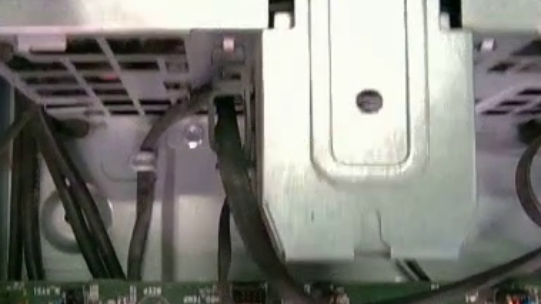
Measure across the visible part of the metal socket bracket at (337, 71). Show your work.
Physical size ≈ 4.7 cm
Endpoints: (263, 73), (471, 68)
Size in the image = sqrt((471 - 263)^2 + (73 - 68)^2) = 208 px
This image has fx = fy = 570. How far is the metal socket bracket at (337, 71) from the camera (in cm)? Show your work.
Depth = focal length * physical size / size in the image = 570 * 4.7 / 208 = 12.9 cm
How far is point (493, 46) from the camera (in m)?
0.140
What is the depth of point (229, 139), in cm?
14.3
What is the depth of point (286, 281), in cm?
14.6
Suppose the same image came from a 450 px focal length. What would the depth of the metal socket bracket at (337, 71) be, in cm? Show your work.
Depth = focal length * physical size / size in the image = 450 * 4.7 / 208 = 10.2 cm
